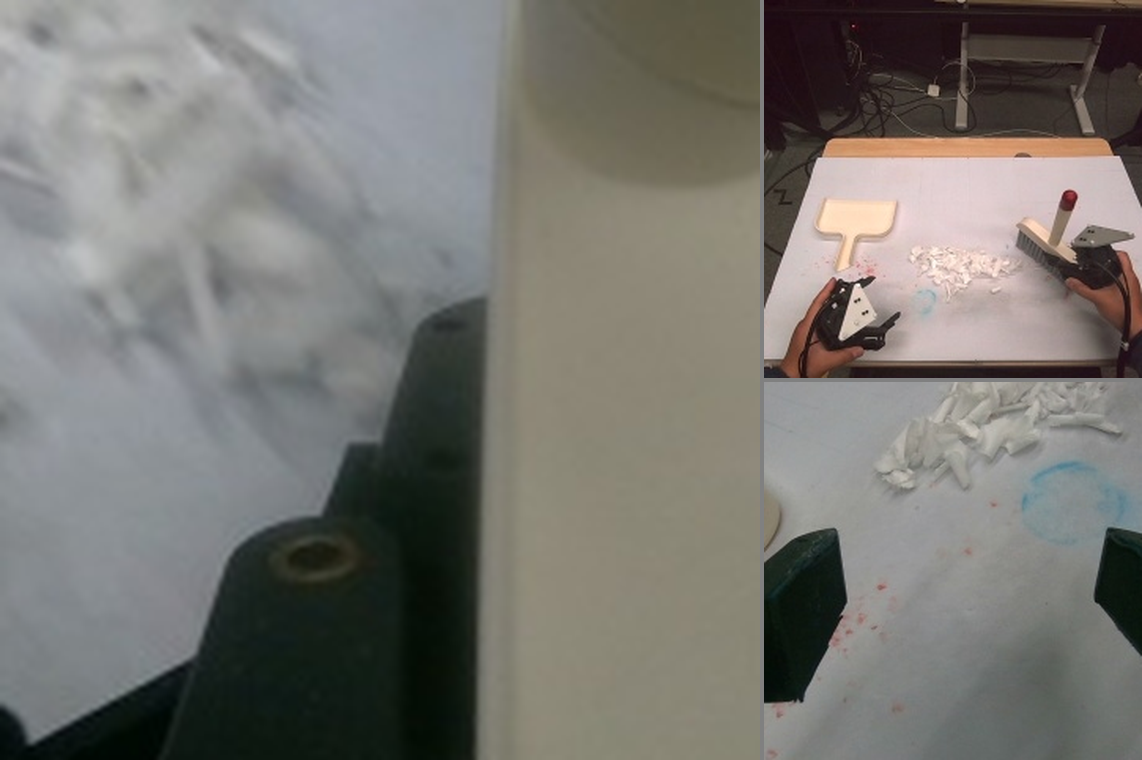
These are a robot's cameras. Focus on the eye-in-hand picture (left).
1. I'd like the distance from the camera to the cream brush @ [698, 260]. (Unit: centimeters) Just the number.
8.8
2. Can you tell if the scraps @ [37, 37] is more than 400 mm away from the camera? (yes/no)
no
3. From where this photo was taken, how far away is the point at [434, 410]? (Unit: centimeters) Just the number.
9.2
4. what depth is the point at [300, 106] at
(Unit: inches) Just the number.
8.4
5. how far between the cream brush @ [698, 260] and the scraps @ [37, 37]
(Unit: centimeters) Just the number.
17.6
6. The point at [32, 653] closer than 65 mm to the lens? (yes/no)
no
